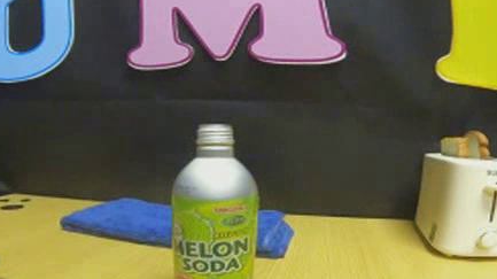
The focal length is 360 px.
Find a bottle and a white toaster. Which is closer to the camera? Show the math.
Bottle: pixel (216, 191), depth: about 28.4 cm
White toaster: pixel (475, 188), depth: about 36.4 cm
Compare the depths: 28.4 < 36.4
Closer to the camera: bottle
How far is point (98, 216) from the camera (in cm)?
63.0
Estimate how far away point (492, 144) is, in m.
0.489
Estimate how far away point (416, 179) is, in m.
0.567
